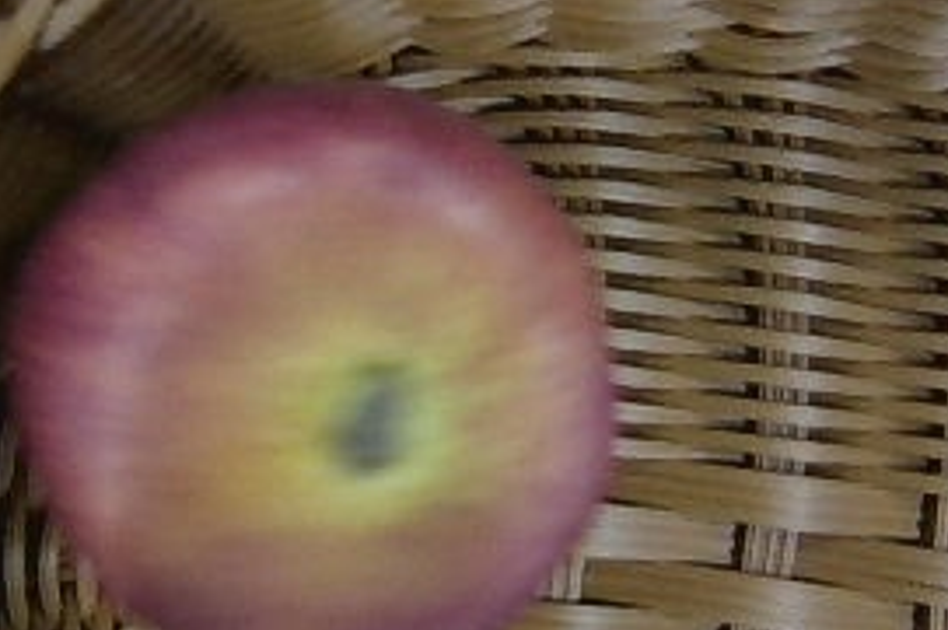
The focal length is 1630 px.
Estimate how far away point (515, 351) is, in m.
0.193
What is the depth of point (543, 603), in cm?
24.8
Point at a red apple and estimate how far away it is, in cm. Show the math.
Pixel: (302, 337)
Endpoints: (57, 519), (586, 255)
Apparent span = sqrt((586 - 57)^2 + (519 - 255)^2) = 591 px
Actual span: about 7.3 cm
Distance from the camera = focal length * actual span / apparent span = 1630 * 7.3 / 591 = 20.1 cm
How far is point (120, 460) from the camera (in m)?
0.194
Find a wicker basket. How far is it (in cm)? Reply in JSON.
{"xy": [925, 64], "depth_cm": 24.4}
